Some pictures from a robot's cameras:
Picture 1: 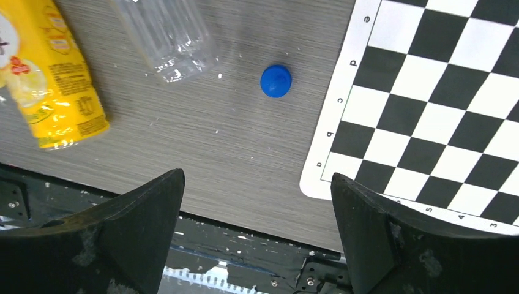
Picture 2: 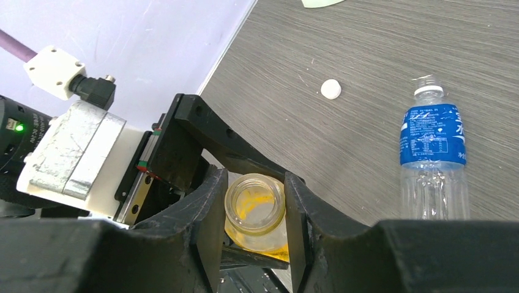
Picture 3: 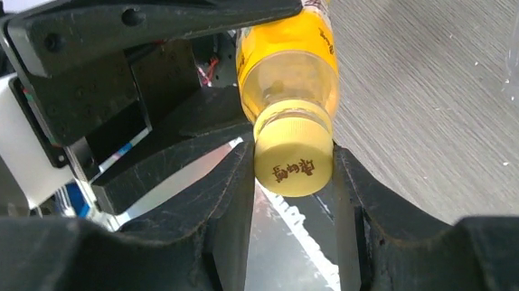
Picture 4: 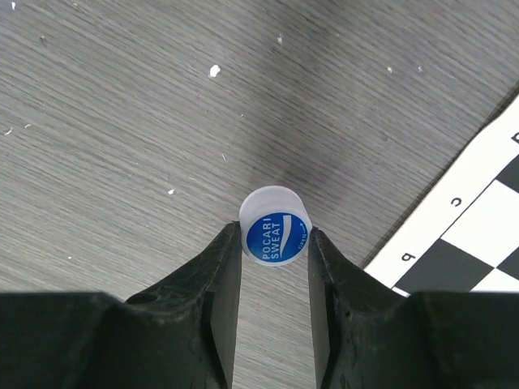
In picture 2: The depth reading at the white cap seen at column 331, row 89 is 437 millimeters.
